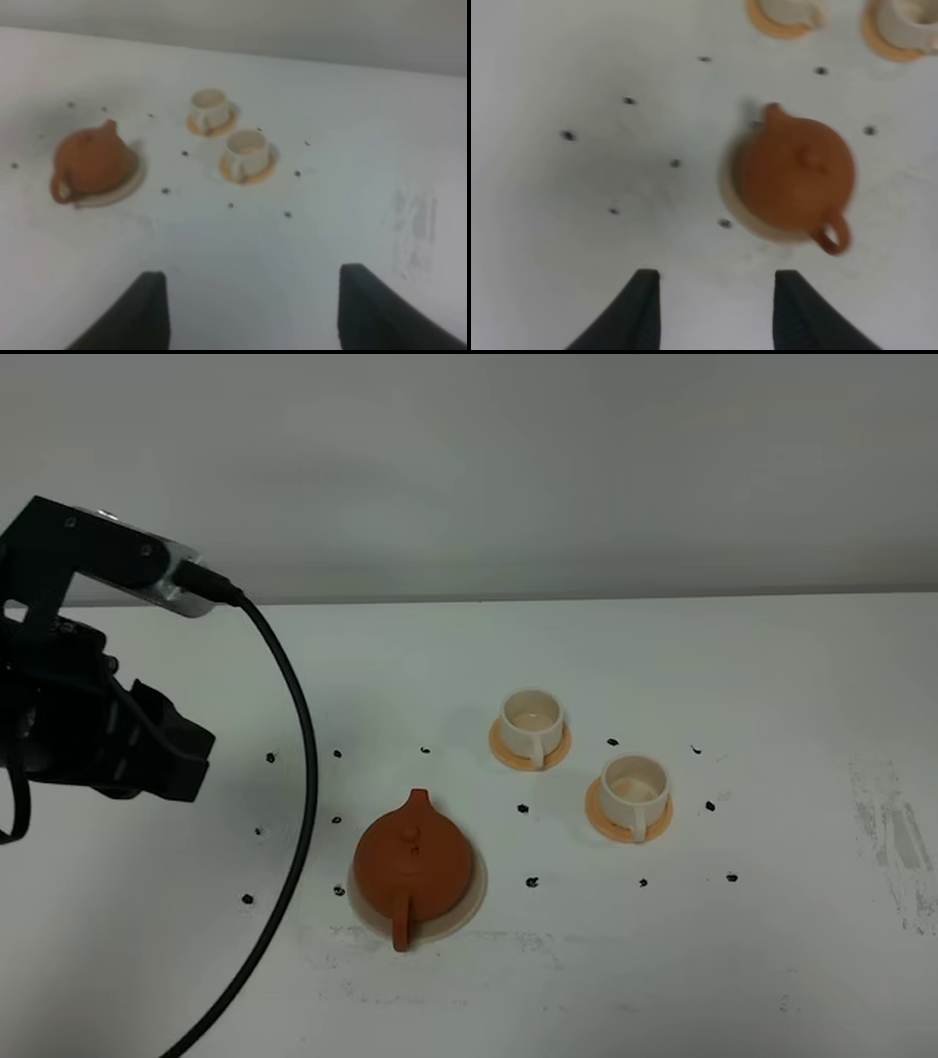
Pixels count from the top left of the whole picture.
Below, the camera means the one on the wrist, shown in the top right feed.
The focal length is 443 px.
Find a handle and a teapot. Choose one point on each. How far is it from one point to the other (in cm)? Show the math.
Handle: at (833, 238), depth ≈ 35.5 cm
Teapot: at (796, 175), depth ≈ 32.1 cm
Gap across the image ≈ 6.2 cm
Depth gap = 35.5 − 32.1 = 3.4 cm
Distance = √(gap across the image² + depth gap²) = √(6.2² + 3.4²) = 7.1 cm
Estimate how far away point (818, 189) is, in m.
0.320
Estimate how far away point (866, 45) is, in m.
0.408
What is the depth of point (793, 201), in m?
0.323
